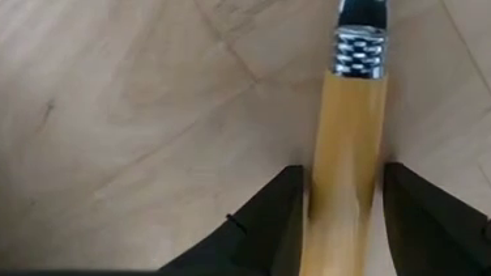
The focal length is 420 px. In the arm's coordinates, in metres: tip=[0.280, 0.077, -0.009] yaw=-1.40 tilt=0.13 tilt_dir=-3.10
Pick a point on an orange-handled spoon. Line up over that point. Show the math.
Orange-handled spoon: at (354, 120)
Spot straight below the gripper: (342, 181)
Offset right in the image ≈ 0.002 m
Offset up in the image ≈ 0.022 m
Image right, in the arm's axes = (cos(yaw), sin(yaw)) = (cos(-1.40), sin(-1.40)) = (0.170, -0.985)
Image up, in the arm's axes = (-sin(yaw), cos(yaw)) = (0.985, 0.170)
Move = offset right × image right + offset up × image up = 0.002 × (0.170, -0.985) + 0.022 × (0.985, 0.170) = (0.022, 0.002) m
Goal = tip + move = (0.280, 0.077) + (0.022, 0.002) = (0.302, 0.079) m
Length of the move = √(0.022² + 0.002²) = 0.022 m
Lined up to begin with (within 0.02 m)? 0.022 ≥ 0.02, so no
